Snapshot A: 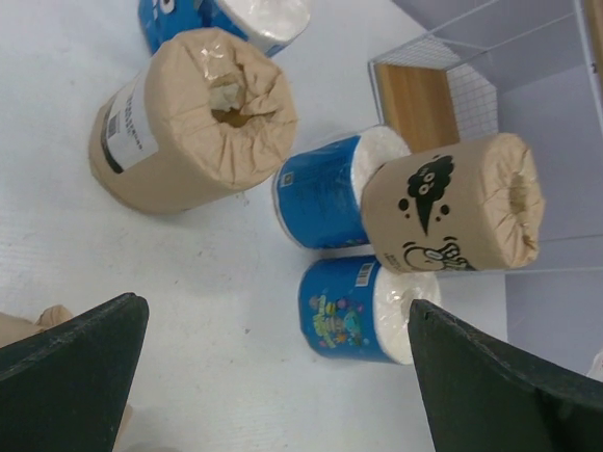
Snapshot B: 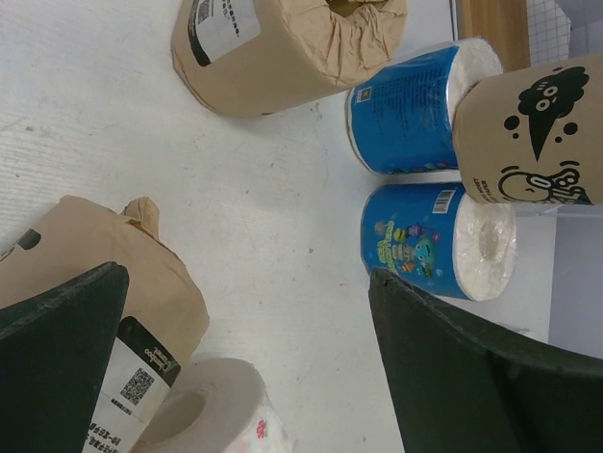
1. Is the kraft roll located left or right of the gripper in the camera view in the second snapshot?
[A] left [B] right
[B] right
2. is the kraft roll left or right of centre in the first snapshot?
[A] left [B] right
[A] left
